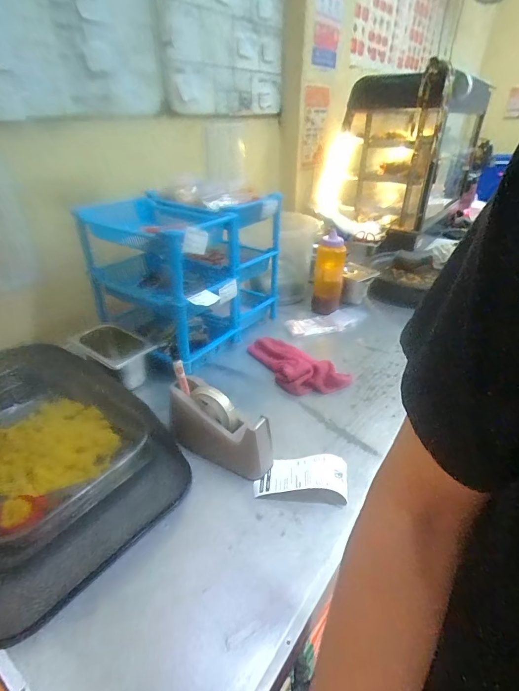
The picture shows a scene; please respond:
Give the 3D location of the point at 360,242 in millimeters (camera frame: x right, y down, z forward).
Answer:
(381, -388, 1394)

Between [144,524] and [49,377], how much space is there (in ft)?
1.21

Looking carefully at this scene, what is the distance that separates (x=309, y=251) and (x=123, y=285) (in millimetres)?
604

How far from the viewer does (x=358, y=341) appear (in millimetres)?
975

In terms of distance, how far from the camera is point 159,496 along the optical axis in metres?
0.57

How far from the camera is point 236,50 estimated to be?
3.826 ft

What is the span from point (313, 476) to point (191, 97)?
1.13m

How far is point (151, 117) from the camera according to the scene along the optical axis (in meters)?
1.05

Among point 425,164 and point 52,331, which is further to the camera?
point 425,164

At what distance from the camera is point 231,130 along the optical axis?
1298 mm

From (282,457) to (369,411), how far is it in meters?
0.22

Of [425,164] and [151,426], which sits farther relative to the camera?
[425,164]

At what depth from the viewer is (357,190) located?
4.984 feet

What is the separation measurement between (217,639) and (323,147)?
66.64 inches

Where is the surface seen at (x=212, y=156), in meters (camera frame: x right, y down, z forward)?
(-0.170, -0.684, 1.335)

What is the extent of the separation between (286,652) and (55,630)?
0.27m

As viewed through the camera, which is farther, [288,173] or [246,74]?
[288,173]

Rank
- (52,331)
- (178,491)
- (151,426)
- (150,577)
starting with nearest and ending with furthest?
(150,577), (178,491), (151,426), (52,331)

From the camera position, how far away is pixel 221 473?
24.12 inches

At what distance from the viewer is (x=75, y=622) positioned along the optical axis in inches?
16.95

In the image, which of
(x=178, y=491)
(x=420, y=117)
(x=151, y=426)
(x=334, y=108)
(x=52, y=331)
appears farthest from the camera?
(x=334, y=108)

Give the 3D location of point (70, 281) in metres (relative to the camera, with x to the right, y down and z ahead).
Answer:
(-0.511, -0.173, 1.001)

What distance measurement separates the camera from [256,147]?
1.42 metres
